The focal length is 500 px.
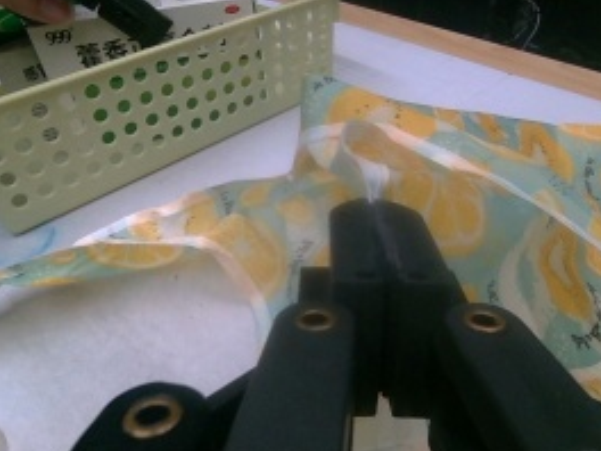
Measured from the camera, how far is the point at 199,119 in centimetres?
34.5

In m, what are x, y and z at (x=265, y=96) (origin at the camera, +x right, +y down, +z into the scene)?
(-0.026, -0.097, 0.374)

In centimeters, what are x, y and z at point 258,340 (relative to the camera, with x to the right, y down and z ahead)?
(-1.9, 5.3, 22.8)

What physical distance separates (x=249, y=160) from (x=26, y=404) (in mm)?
197

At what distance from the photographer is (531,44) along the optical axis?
1.72m

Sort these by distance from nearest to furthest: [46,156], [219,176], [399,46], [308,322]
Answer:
[308,322]
[46,156]
[219,176]
[399,46]

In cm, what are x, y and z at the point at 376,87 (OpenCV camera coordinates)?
(6.5, -11.6, 41.5)

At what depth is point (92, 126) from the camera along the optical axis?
0.975ft

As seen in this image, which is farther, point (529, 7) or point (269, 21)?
point (529, 7)

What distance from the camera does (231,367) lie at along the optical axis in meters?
0.22

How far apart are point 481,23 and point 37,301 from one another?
5.309 feet

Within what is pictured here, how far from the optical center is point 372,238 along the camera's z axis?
0.10 meters

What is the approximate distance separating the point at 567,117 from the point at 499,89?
2.44 inches

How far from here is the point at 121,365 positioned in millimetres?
227

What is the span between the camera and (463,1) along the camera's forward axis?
1.43m

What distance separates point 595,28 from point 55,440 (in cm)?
190.9

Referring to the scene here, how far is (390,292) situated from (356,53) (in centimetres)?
43.2

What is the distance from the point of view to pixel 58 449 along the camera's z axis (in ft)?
0.66

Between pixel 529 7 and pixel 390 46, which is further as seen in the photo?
pixel 529 7

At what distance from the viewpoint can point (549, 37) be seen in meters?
1.73

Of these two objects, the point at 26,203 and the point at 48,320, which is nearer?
the point at 48,320

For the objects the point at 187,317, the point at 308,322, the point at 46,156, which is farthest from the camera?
the point at 46,156

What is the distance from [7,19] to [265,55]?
0.16 metres
